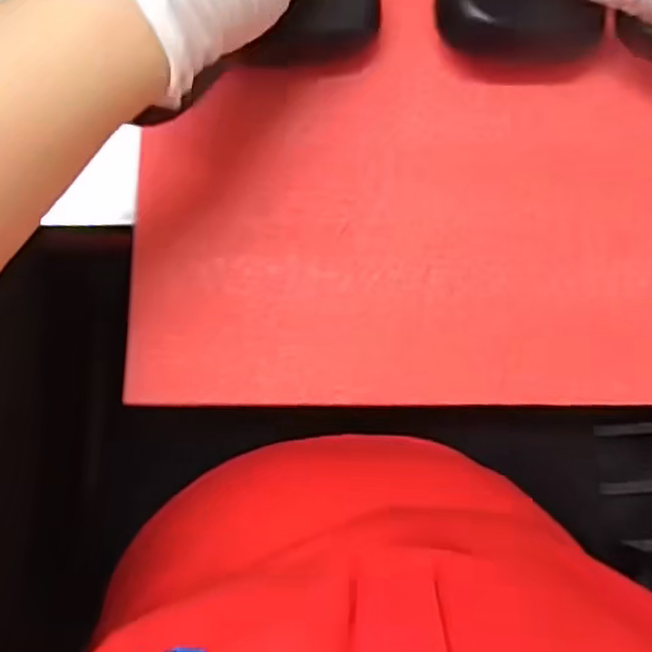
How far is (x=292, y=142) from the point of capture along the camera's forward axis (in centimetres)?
37.0

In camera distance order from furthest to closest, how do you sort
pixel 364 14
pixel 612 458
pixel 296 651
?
pixel 612 458 > pixel 364 14 > pixel 296 651

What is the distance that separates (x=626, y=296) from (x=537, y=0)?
0.163 m

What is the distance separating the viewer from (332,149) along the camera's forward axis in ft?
1.215

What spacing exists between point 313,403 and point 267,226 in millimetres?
93

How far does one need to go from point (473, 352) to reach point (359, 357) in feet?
0.191

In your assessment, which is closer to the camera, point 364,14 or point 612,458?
point 364,14

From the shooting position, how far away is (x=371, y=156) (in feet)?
1.218

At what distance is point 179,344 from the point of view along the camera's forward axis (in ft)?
1.175

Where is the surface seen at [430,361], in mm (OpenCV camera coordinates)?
(52, 15, 364)

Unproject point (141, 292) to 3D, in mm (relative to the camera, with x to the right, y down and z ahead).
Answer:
(-93, -19, 360)

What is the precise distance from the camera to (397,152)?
1.221ft

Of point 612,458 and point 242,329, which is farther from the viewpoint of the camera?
point 612,458

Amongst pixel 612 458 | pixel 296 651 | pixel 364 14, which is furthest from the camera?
pixel 612 458

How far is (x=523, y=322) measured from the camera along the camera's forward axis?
0.371 m

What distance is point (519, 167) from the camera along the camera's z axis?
0.377 metres

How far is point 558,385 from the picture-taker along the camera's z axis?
0.370 metres

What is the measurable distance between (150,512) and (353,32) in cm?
32.4

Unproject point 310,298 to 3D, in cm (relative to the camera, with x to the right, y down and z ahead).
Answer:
(-0.8, -1.6, 36.6)

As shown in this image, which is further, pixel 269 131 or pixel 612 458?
pixel 612 458

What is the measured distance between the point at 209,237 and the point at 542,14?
0.703 feet

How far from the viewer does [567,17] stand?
14.47 inches
